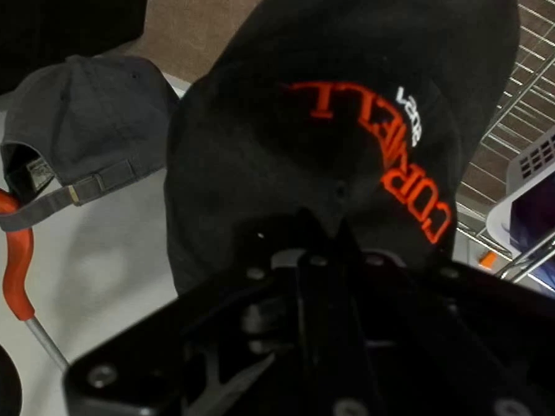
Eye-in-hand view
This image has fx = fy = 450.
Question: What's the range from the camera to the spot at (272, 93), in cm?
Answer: 16.6 cm

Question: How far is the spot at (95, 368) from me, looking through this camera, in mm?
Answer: 85 mm

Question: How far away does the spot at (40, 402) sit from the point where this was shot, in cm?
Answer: 7.7 cm

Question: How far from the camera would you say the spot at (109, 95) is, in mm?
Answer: 383 mm

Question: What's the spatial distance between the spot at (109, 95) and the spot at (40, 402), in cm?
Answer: 35.0 cm

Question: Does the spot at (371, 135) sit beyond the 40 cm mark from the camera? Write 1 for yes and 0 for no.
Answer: 0

